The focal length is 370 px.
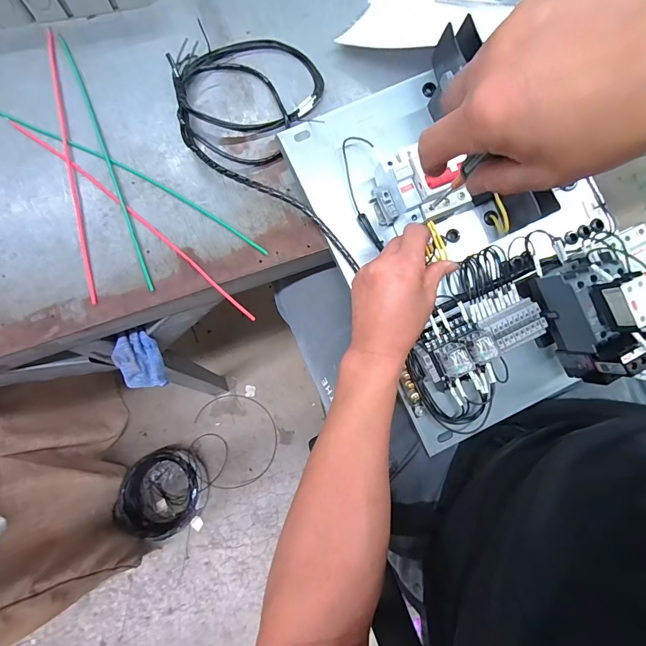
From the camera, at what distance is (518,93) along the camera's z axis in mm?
175

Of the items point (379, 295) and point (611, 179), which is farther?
point (611, 179)

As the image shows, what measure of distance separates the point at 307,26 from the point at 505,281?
1.494 ft

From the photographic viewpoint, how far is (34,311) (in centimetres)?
42.1

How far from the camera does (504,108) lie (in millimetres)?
180

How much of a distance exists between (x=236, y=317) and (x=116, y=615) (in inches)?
29.26

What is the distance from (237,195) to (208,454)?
0.721 m

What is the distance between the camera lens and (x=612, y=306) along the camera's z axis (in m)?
0.325

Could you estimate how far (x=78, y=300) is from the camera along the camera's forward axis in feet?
1.389

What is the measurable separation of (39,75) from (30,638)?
1.090 metres

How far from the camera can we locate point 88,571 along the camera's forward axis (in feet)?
2.330

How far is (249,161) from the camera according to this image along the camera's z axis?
1.549 feet

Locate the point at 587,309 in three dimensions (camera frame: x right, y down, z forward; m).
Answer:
(0.247, -0.012, 0.348)

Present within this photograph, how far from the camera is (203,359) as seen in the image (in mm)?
1041

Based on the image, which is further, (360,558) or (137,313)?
(137,313)

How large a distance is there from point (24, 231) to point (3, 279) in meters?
0.064

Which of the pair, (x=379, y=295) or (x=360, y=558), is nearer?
(x=360, y=558)

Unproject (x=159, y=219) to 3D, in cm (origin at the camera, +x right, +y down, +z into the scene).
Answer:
(-19.8, -12.5, 45.4)

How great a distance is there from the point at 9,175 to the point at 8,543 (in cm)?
58.5

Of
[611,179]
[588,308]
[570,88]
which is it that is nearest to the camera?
[570,88]

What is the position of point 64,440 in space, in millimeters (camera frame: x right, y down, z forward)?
(-529, 241, 769)

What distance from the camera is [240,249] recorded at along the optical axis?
1.443 ft

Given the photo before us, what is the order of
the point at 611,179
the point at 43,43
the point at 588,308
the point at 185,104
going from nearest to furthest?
1. the point at 588,308
2. the point at 185,104
3. the point at 43,43
4. the point at 611,179
